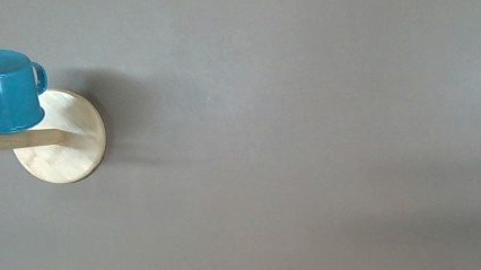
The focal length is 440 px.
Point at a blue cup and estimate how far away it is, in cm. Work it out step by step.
Pixel: (1, 85)
Endpoints: (4, 50), (4, 132)
Size in the image = 132 - 50 = 82 px
True size ~ 8.9 cm
Distance = focal length * true size / size in the image = 440 * 8.9 / 82 = 47.8 cm
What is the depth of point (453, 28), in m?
0.581
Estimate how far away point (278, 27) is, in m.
0.586
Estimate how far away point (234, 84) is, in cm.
59.7
